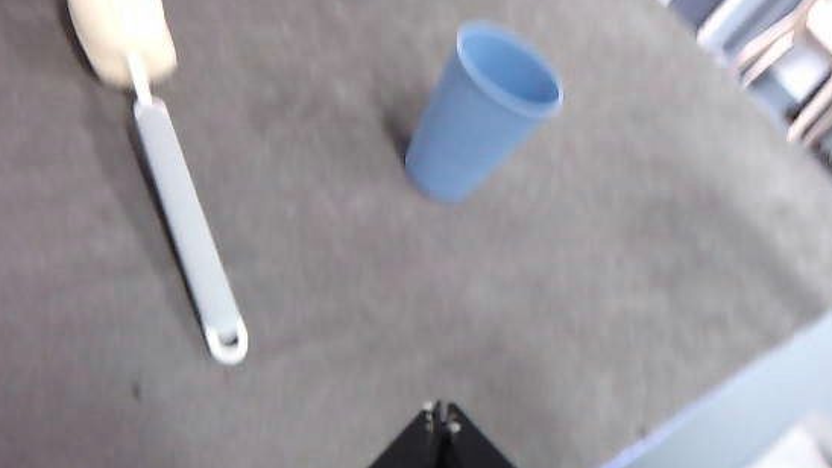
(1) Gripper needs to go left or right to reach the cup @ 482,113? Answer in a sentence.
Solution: To center on the cup @ 482,113, the arm must translate right.
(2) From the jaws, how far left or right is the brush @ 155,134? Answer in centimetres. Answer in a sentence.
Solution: Measured sideways from the fingers, the position of the brush @ 155,134 is 16.2 centimeters to the left.
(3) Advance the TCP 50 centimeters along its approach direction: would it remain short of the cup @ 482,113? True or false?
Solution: false
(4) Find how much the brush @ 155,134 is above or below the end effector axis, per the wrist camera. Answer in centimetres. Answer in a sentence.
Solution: Seen from the wrist camera, the brush @ 155,134 sits off the gripper axis vertically, at 1.6 centimeters up.
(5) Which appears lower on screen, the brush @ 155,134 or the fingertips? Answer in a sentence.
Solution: The fingertips are lower in the 2D image.
